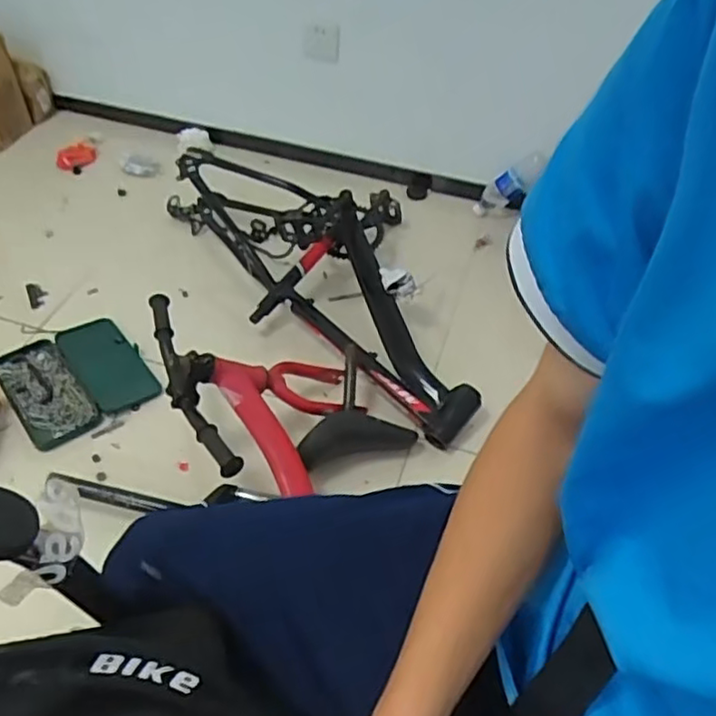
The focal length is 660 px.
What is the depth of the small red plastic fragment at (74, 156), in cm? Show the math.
Endpoints: (56, 162), (96, 150)
Physical size ≈ 11.0 cm
Apparent size = sqrt((96 - 56)^2 + (162 - 150)^2) = 42 px
Depth = focal length * physical size / apparent size = 660 * 11.0 / 42 = 172.9 cm
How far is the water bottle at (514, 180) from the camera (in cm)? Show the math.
Endpoints: (474, 212), (544, 156)
Physical size ≈ 22.1 cm
Apparent size = sqrt((544 - 474)^2 + (212 - 156)^2) = 90 px
Depth = focal length * physical size / apparent size = 660 * 22.1 / 90 = 162.1 cm
